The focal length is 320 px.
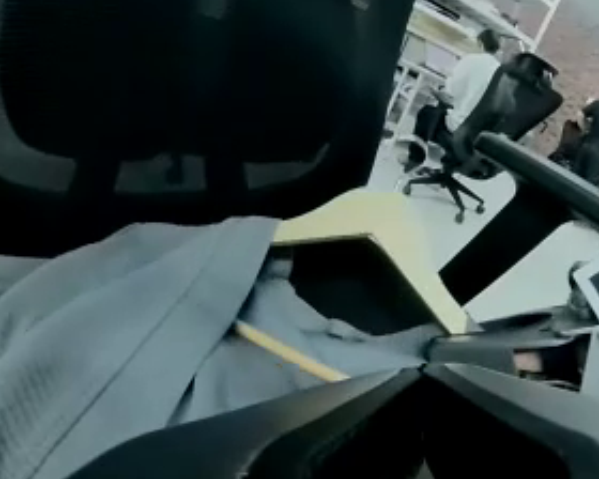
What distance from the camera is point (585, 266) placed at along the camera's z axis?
0.131 meters

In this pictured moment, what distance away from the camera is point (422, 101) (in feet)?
6.695

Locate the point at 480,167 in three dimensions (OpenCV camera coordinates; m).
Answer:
(1.033, -0.412, 1.635)

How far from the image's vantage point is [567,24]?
302.5 centimetres

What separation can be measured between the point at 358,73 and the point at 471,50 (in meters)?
2.475

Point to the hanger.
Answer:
[369, 214]

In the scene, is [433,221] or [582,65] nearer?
[433,221]

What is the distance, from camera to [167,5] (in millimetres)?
236

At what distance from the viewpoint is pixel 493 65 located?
4.988ft

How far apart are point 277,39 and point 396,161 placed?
2209 millimetres

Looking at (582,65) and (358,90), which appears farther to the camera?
(582,65)

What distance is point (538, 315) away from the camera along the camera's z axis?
0.641ft

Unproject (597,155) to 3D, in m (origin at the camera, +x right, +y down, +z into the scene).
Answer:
(2.711, -0.750, 2.069)

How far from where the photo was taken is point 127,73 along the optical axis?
257 millimetres

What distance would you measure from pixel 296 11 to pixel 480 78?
176.8 cm

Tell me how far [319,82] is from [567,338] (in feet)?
1.072

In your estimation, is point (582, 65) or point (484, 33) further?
point (582, 65)

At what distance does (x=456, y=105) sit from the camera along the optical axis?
1647mm

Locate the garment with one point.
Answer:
[41,353]
